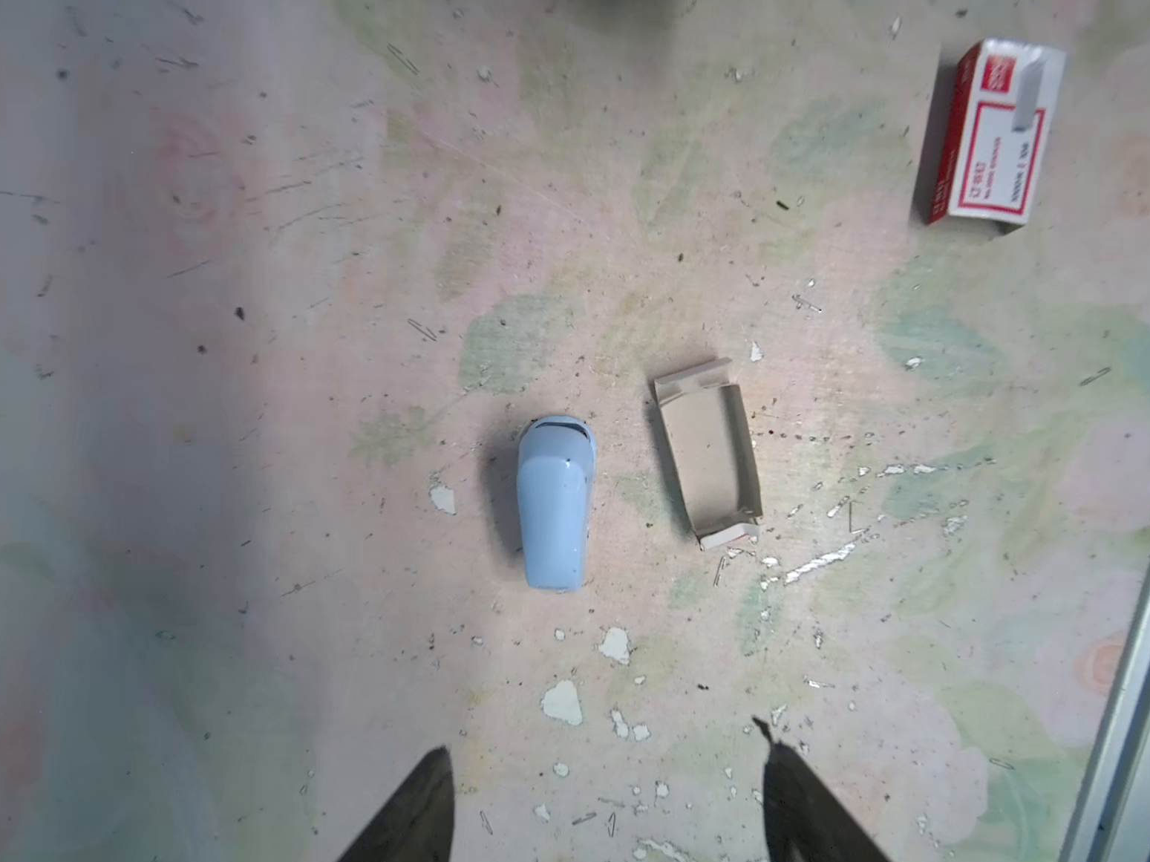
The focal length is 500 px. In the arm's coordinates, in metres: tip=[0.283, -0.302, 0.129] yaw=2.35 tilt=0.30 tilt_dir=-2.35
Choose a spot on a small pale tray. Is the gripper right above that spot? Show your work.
Small pale tray: at (710, 453)
Where the gripper would land: (601, 557)
Error right in the picture ≈ 0.044 m
Error up in the picture ≈ 0.042 m
Picture right, in the arm's axes = (cos(yaw), sin(yaw)) = (cos(2.35), sin(2.35)) = (-0.703, 0.711)
Picture up, in the arm's axes = (-sin(yaw), cos(yaw)) = (-0.711, -0.703)
Move = error right * picture right + error up * picture up = 0.044 * (-0.703, 0.711) + 0.042 * (-0.711, -0.703) = (-0.061, 0.002) m
New position = tip + move = (0.283, -0.302) + (-0.061, 0.002) = (0.222, -0.300) m
Distance to move = sqrt((-0.061)^2 + 0.002^2) = 0.061 m
Lined up (within 0.02 m)? 0.061 >= 0.02, so no
